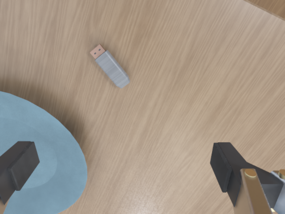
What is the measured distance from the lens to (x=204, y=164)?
28.5cm

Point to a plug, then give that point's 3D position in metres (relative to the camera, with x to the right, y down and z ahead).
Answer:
(110, 66), at (-0.034, -0.043, 0.211)

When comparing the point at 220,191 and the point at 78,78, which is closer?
the point at 78,78

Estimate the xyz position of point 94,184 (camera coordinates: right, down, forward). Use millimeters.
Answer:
(-74, 119, 303)

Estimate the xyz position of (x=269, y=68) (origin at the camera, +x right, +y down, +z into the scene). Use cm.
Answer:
(14.2, -4.3, 22.2)

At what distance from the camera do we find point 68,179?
282 mm

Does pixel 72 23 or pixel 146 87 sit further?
pixel 146 87

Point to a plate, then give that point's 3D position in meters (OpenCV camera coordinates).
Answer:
(54, 154), at (-0.120, 0.065, 0.272)

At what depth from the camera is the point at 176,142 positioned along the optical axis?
0.267 metres

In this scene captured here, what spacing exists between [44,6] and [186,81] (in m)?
0.164

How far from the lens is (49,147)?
26.6cm

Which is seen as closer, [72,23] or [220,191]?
[72,23]

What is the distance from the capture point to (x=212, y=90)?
0.233 metres

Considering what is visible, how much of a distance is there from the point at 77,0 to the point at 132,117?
0.456 feet

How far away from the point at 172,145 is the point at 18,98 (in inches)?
7.59

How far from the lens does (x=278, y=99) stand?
239 millimetres

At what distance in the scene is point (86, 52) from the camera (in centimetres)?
21.3

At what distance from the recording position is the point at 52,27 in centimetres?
20.3

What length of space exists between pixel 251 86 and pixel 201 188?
0.172 meters
